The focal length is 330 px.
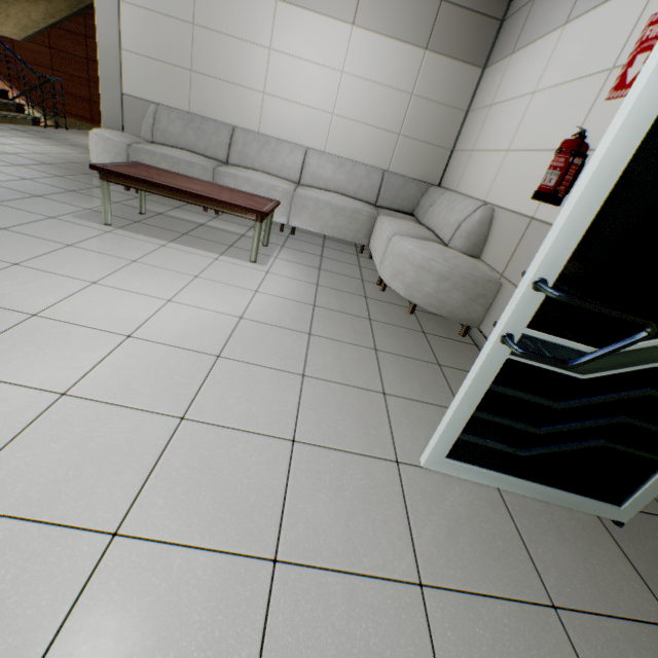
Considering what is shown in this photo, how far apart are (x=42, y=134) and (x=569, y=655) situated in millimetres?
9727

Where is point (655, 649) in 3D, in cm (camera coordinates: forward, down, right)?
(113, 110, 112)

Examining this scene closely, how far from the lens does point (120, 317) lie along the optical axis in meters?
1.98

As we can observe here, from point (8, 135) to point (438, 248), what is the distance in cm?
741

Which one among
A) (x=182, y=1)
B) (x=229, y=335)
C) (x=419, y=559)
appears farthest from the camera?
(x=182, y=1)

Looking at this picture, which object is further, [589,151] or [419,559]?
[589,151]

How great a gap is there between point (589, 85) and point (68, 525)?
383 cm

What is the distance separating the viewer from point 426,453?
1.53m

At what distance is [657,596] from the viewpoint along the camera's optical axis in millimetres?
1296

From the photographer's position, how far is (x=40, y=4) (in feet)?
26.0

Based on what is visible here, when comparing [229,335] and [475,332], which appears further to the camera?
[475,332]

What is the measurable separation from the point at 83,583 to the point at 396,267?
2.95m

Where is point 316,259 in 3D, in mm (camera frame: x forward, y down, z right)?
(3973, -838, -155)

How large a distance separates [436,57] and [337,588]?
5.70 meters

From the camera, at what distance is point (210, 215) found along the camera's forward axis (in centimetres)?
447

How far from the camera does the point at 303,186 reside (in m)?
4.78

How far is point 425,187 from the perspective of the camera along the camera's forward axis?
498cm

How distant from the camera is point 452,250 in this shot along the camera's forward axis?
3.16 m

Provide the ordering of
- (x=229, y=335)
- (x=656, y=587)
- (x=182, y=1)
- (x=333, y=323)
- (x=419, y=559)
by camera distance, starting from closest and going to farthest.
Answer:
(x=419, y=559), (x=656, y=587), (x=229, y=335), (x=333, y=323), (x=182, y=1)

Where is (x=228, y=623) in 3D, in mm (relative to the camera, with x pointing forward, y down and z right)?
(901, 807, -275)

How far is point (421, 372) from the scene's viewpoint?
2312 mm

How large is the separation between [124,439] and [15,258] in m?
1.88

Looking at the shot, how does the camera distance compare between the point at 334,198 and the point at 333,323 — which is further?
the point at 334,198
